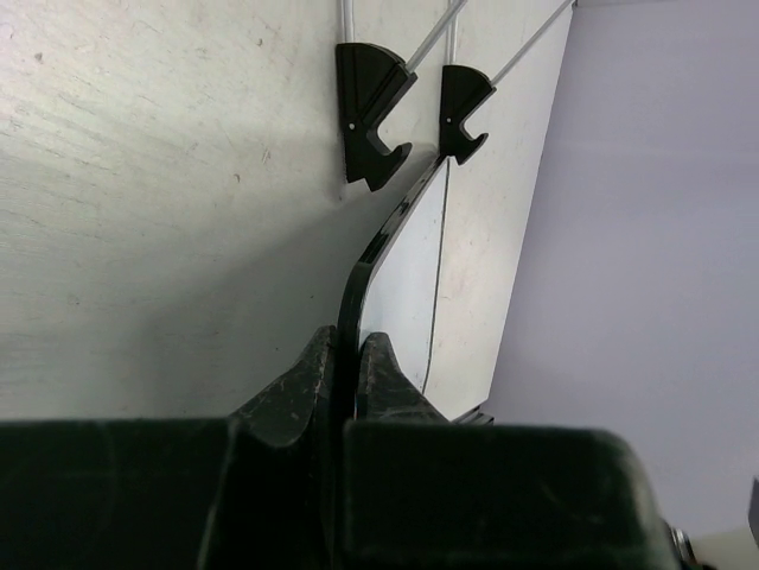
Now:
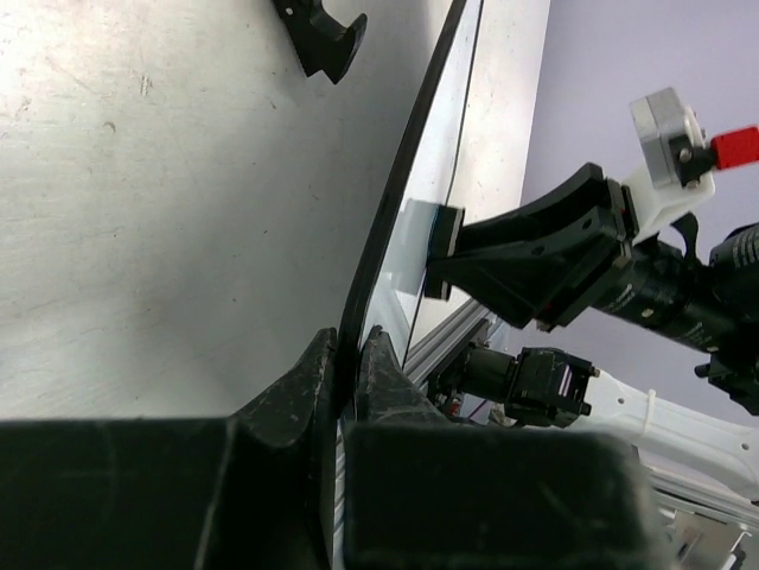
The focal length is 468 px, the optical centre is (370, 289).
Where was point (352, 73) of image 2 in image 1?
[384, 188]
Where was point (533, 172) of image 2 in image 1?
[513, 317]
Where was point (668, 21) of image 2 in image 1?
[628, 208]
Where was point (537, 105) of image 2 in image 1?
[520, 259]
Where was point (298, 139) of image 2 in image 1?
[336, 227]
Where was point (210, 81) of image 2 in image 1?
[286, 163]
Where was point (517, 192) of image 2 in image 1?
[499, 332]
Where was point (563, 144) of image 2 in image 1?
[541, 295]
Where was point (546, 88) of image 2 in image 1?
[527, 246]
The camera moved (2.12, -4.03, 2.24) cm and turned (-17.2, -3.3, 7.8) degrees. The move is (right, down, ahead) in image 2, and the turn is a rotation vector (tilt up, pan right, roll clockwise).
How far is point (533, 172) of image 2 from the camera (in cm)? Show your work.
Match in image 1: (513, 317)
Lens distortion: small
Without the rotation = (513, 317) rotated by (17.2, 3.3, -7.8) degrees = (541, 151)
Parallax in y = 151 - 172 = -21 px
Pixels from centre = 151 - 289 = -138 px
Depth = (focal length × move down - pixels from centre × move ahead) / parallax = (468 × (-4.03) - (-138) × 2.24) / (-21) = (-1886.04 - (-309.12)) / (-21) = -1576.92 / (-21) = 75.1 cm
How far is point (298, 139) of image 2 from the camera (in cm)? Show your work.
Match in image 1: (336, 227)
Lens distortion: small
Without the rotation = (336, 227) rotated by (17.2, 3.3, -7.8) degrees = (342, 78)
Parallax in y = 78 - 139 = -61 px
Pixels from centre = 78 - 289 = -211 px
Depth = (focal length × move down - pixels from centre × move ahead) / parallax = (468 × (-4.03) - (-211) × 2.24) / (-61) = (-1886.04 - (-472.64)) / (-61) = -1413.4 / (-61) = 23.2 cm
